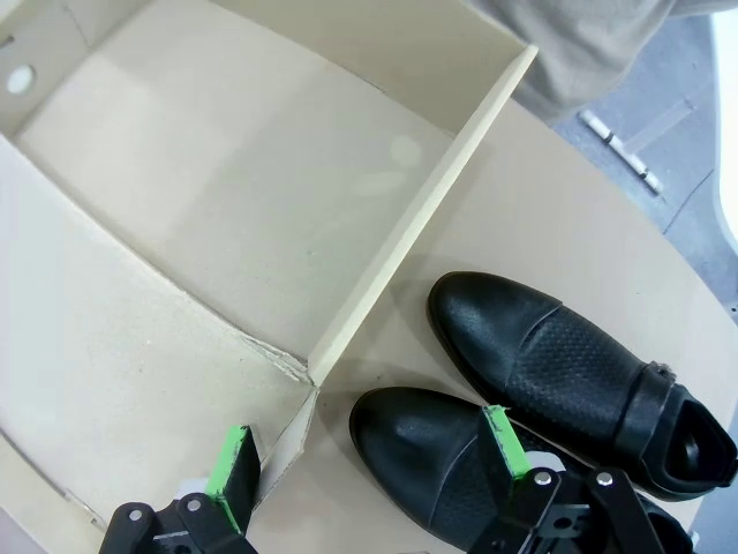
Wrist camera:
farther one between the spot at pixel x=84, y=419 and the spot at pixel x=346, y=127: The spot at pixel x=346, y=127
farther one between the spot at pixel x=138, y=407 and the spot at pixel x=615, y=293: The spot at pixel x=615, y=293
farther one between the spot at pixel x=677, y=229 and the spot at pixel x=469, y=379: The spot at pixel x=677, y=229
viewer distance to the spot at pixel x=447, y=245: 0.257 m
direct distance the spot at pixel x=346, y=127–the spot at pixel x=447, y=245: 0.097 m
